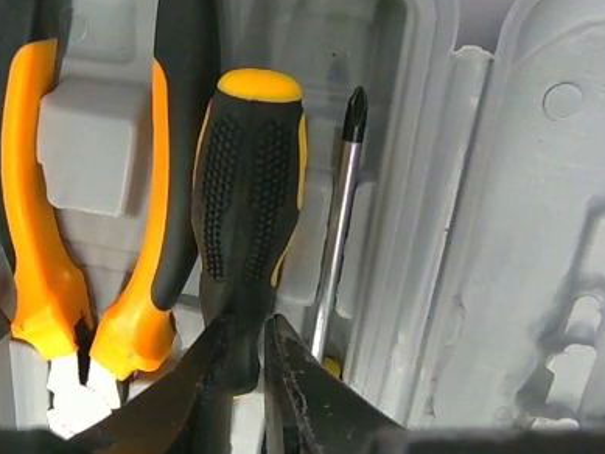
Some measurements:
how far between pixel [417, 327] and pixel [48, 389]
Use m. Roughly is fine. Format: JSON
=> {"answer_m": 0.12}
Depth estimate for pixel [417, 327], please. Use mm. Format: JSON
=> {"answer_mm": 172}
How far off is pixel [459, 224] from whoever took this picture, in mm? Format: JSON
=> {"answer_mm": 163}
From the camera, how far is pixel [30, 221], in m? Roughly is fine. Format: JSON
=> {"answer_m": 0.16}
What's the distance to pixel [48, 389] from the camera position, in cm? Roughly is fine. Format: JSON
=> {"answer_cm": 19}
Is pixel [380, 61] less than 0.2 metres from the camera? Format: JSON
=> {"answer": true}
